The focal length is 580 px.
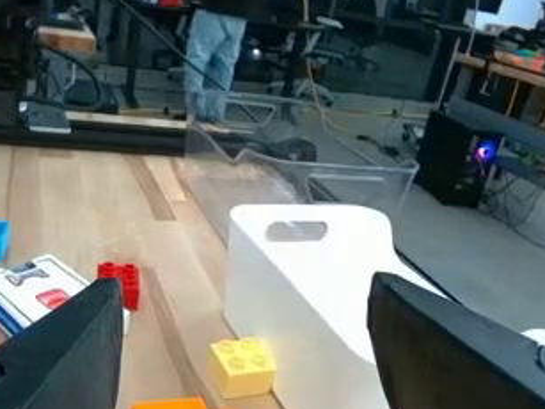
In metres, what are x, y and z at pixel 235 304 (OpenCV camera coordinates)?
(-0.028, 0.073, 0.425)

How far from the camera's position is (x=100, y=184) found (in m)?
0.627

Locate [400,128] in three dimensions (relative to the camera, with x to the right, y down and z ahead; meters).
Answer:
(0.954, -0.574, 4.579)

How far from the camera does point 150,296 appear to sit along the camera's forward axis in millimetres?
443

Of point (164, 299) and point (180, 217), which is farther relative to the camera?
point (180, 217)

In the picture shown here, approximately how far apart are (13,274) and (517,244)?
315.1 centimetres

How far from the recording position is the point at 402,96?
4.903 meters

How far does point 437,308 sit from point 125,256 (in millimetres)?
425

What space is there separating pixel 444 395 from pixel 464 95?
13.115ft

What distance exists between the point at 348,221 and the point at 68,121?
429mm

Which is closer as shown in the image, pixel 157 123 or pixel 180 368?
pixel 180 368

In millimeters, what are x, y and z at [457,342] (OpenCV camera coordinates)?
(24, 18, 80)

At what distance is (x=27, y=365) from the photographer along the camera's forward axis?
2.67 inches

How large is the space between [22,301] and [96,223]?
18.0 cm

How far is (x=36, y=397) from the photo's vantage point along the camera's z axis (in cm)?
6.2

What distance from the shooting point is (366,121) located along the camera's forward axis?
4.709 meters

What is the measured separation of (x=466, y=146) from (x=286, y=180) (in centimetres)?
316.2

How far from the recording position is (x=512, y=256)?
3.005 metres

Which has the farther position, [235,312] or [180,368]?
[235,312]

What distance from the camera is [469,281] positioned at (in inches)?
103.36

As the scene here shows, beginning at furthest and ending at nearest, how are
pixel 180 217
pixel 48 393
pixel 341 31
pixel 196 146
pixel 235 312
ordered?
pixel 341 31, pixel 196 146, pixel 180 217, pixel 235 312, pixel 48 393

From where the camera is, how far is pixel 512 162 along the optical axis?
11.447 ft

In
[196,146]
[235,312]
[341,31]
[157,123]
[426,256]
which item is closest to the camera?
[235,312]
